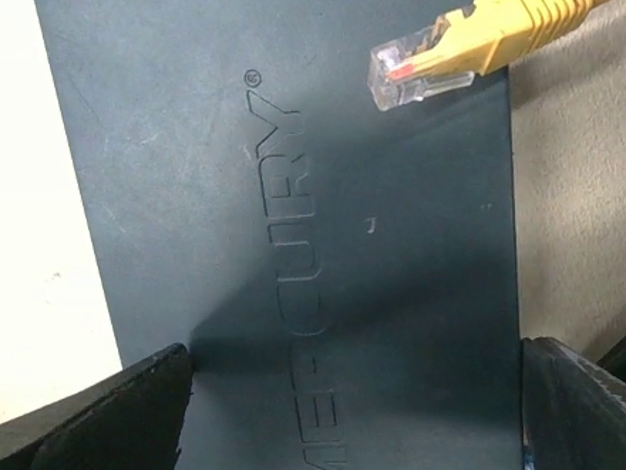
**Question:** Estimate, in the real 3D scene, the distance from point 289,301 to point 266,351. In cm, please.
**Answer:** about 1.4cm

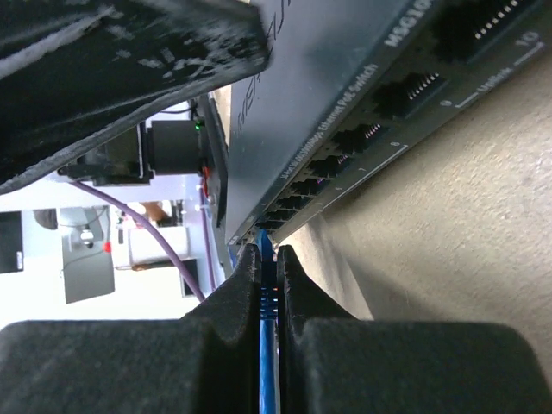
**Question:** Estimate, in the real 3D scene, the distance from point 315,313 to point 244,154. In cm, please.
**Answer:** about 7.9cm

